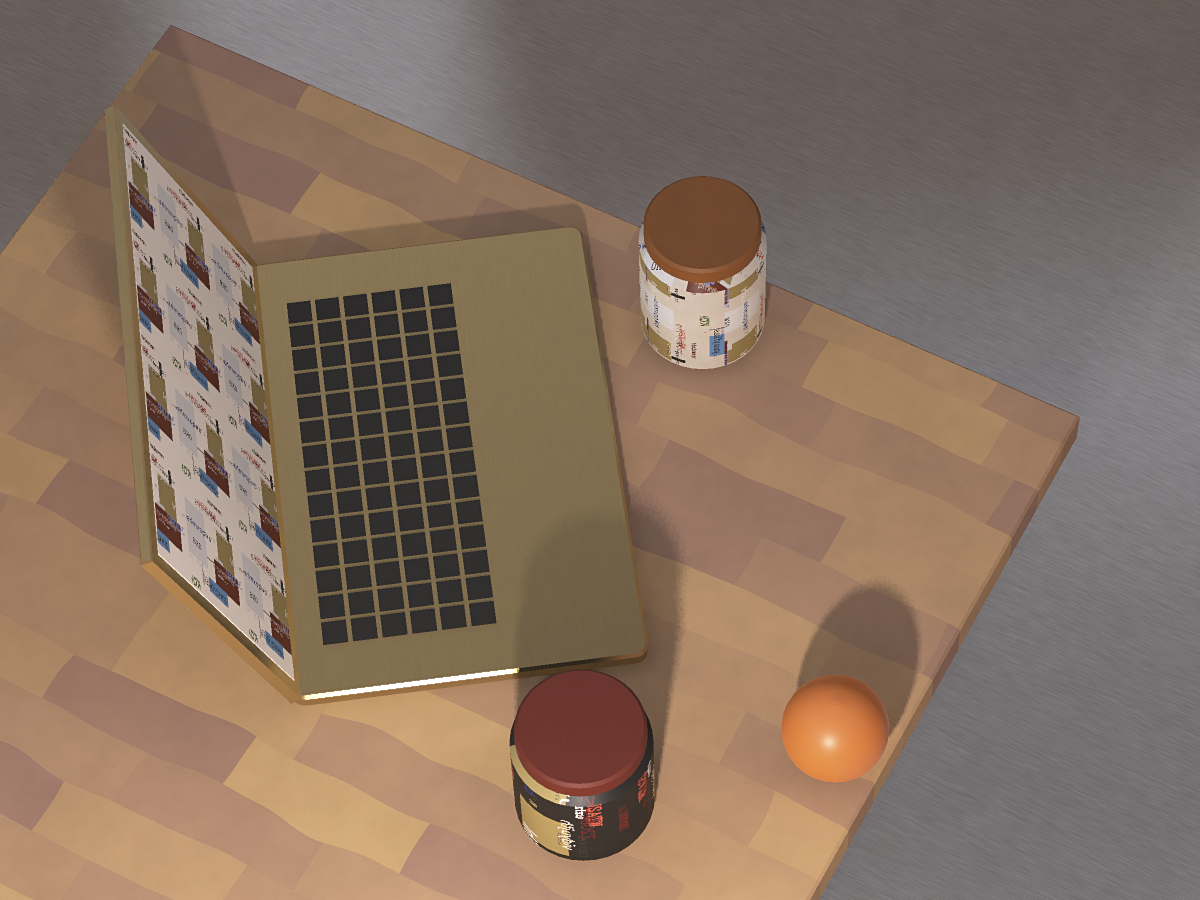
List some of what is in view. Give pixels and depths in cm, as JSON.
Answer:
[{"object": "ball", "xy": [835, 728], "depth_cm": 232.8}, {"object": "laptop", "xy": [372, 449], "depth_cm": 249.9}]

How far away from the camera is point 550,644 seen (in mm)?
2422

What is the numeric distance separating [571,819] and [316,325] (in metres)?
0.432

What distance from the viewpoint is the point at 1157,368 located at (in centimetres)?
334.9

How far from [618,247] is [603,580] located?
0.876 ft

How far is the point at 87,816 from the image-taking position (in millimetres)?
2379

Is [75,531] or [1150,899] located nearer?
[75,531]

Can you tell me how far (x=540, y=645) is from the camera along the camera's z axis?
242.1 centimetres

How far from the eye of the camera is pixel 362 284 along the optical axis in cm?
256.9

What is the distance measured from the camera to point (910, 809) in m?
3.132

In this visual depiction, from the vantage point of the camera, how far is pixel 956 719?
3174 millimetres

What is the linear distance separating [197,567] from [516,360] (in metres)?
0.325

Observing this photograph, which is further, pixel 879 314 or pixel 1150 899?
pixel 879 314

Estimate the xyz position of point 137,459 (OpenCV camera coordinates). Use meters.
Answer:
(-0.276, 0.006, 2.276)

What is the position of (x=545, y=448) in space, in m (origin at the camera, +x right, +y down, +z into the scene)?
(-0.036, -0.001, 2.498)

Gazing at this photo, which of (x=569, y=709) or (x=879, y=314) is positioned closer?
(x=569, y=709)

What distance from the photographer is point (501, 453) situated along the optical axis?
2.497 metres

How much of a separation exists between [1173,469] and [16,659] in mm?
1225
